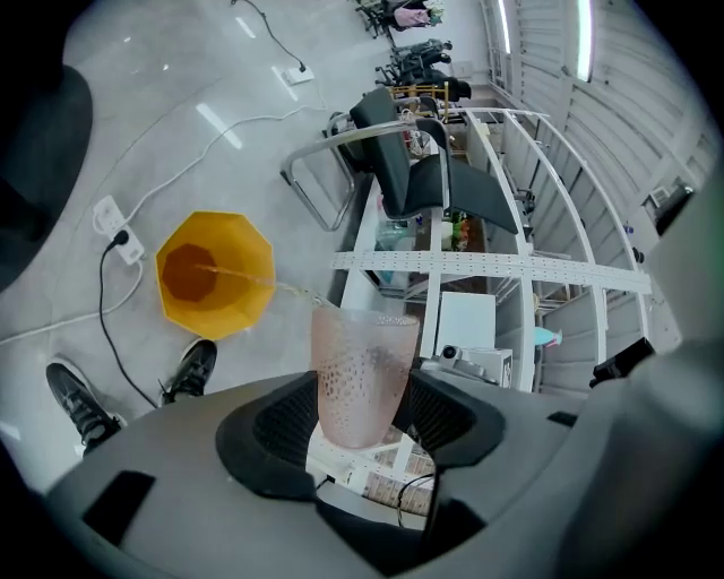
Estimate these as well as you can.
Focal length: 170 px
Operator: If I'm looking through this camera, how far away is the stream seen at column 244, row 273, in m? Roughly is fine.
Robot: 0.38m.
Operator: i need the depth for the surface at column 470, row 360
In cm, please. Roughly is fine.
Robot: 18cm.
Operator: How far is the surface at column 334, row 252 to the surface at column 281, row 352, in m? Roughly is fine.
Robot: 0.63m.
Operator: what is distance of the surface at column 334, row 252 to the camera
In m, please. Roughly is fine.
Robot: 1.03m.
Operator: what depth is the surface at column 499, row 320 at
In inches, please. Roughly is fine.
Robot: 36in.
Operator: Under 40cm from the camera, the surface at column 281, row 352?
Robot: No.
